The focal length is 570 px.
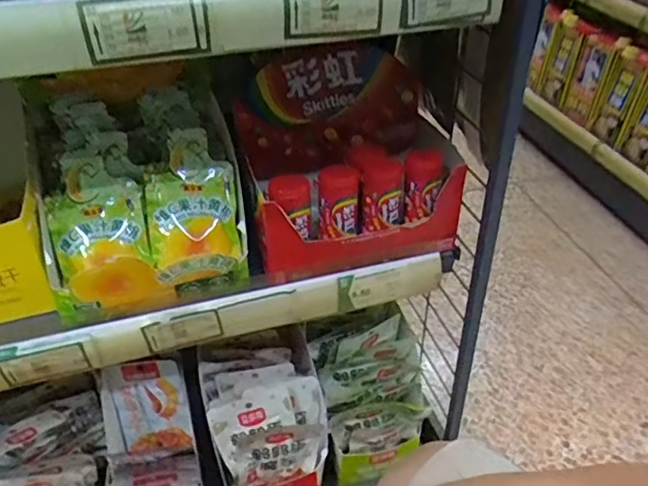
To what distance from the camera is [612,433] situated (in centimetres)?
92.6

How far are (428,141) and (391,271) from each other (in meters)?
0.129

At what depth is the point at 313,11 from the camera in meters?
0.344

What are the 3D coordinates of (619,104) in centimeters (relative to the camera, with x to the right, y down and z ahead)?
(66.1, -30.9, 127.7)

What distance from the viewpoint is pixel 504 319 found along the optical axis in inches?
43.56

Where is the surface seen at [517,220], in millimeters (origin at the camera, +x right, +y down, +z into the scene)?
(457, -53, 1348)

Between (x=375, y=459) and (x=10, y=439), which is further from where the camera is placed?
(x=375, y=459)

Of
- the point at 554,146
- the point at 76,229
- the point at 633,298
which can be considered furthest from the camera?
the point at 554,146

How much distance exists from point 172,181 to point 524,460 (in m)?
0.697

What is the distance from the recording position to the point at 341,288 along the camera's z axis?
0.510 m

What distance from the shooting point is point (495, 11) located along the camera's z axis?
0.366 m

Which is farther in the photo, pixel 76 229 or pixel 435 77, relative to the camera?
pixel 435 77

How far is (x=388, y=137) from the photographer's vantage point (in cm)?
55.8

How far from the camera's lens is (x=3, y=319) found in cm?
46.0

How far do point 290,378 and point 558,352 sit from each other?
629mm

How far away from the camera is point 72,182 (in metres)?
0.482

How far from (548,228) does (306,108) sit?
3.297 ft

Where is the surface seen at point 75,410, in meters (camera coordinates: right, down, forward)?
(-0.265, 0.179, 0.610)

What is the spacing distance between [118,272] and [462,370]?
1.238ft

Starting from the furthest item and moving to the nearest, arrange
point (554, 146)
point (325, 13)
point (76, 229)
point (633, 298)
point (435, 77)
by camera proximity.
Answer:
1. point (554, 146)
2. point (633, 298)
3. point (435, 77)
4. point (76, 229)
5. point (325, 13)

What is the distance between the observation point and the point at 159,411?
661 millimetres

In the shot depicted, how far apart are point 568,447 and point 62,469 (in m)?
0.732

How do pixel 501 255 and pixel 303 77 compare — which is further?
pixel 501 255
